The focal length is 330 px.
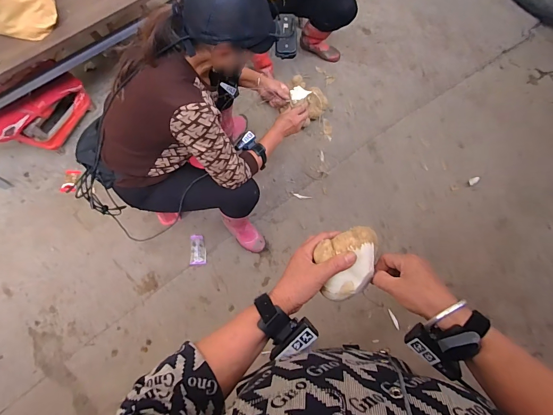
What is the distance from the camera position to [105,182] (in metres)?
1.062

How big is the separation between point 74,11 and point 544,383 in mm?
1603

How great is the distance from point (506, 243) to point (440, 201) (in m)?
0.314

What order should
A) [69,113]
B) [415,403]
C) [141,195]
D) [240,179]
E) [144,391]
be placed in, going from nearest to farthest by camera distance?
[415,403]
[144,391]
[240,179]
[141,195]
[69,113]

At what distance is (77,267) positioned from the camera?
1356 millimetres

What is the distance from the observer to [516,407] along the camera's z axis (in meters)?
0.338

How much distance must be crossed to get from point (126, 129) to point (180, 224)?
0.586 meters

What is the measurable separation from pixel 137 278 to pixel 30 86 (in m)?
0.896

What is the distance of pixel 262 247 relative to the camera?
1.371 meters

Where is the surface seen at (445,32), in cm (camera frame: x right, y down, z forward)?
(90.2, -93.3, 177.4)

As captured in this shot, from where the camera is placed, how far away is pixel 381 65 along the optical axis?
5.637 ft

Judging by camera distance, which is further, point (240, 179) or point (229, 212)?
point (229, 212)

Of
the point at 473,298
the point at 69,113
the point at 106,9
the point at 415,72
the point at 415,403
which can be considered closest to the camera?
the point at 415,403

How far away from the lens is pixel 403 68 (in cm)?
170.9

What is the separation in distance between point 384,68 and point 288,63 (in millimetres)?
492

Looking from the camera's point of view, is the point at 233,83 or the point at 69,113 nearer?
the point at 233,83

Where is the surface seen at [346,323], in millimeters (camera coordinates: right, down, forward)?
(273, 451, 1295)

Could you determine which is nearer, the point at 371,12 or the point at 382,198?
the point at 382,198

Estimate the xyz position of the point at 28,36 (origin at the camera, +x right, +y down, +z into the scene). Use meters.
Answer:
(-0.832, -0.573, 1.117)

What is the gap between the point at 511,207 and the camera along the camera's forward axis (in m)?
1.437

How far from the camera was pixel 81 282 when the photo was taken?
4.390 feet

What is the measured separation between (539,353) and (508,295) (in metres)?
0.226

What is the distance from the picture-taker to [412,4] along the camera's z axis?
199.0 cm
